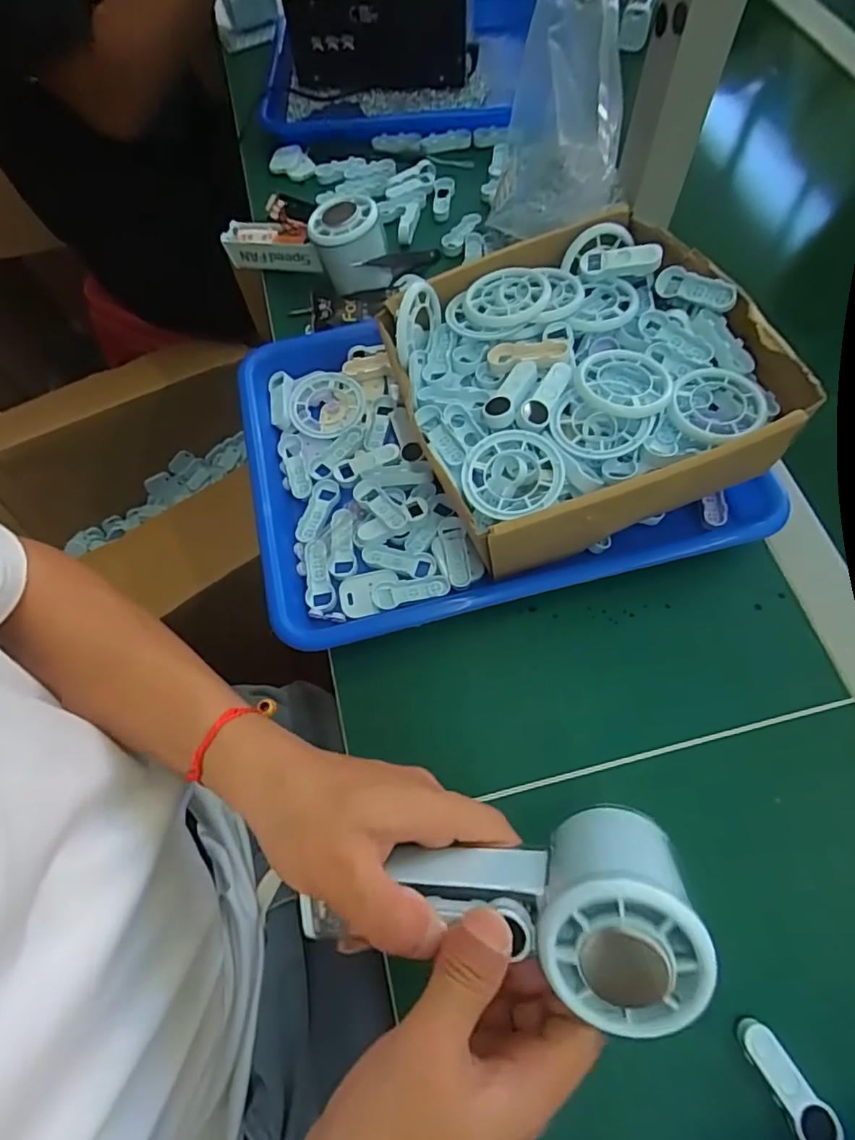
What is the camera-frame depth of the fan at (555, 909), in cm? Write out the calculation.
Opposite edges: (411, 845), (674, 1035)
Real size parallel to the image plane ~ 13.1 cm
Apparent size = sqrt((674 - 411)**2 + (1035 - 845)**2) = 324 px
Focal length ~ 570 px
Depth = focal length * real size / apparent size = 570 * 13.1 / 324 = 23.0 cm
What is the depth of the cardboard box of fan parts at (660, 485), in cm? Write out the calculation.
Opposite edges: (424, 455), (761, 313)
Real size parallel to the image plane ~ 23.8 cm
Apparent size = sqrt((761 - 424)**2 + (455 - 313)**2) = 366 px
Depth = focal length * real size / apparent size = 570 * 23.8 / 366 = 37.1 cm
